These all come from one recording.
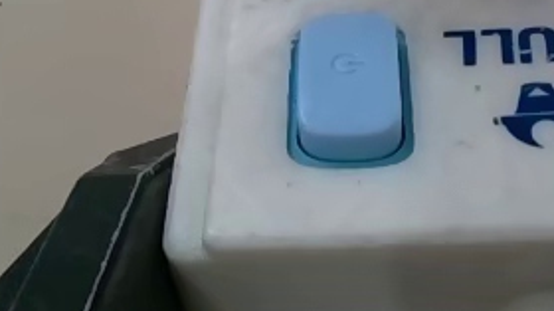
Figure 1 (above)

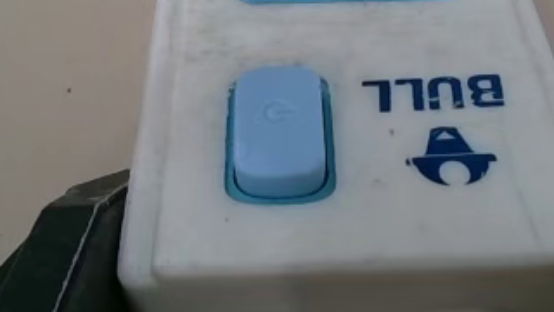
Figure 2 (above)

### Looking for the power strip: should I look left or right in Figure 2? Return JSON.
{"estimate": "right"}

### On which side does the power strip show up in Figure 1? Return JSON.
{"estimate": "right"}

